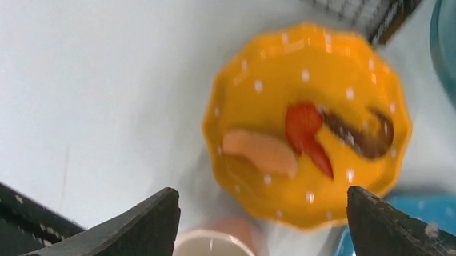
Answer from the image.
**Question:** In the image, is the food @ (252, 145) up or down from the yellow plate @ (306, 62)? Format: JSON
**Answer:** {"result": "down"}

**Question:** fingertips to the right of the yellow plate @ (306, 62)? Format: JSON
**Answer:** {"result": false}

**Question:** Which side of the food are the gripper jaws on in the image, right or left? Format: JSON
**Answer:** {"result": "right"}

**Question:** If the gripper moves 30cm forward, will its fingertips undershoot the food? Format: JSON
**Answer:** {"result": false}

